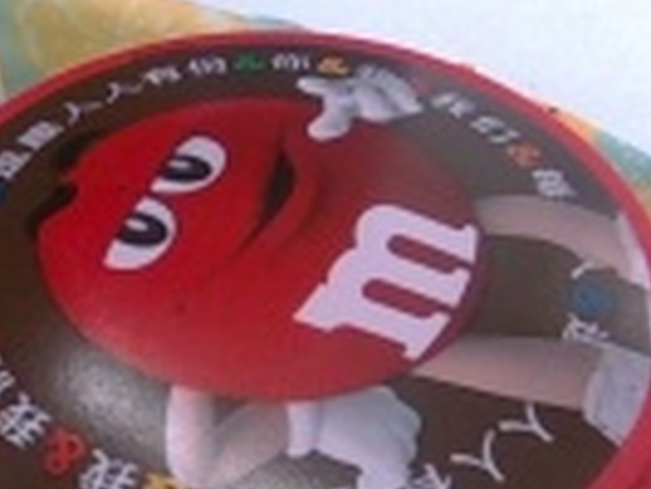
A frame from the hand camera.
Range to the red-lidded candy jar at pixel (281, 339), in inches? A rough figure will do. It's 3in away.
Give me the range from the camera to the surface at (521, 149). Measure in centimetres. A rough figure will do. Its depth is about 10cm.
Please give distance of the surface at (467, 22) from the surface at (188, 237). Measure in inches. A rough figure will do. approx 10in
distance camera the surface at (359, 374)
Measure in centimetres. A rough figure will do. 8cm from the camera.
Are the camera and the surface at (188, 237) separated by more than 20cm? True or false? False.
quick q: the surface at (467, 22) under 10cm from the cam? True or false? False.
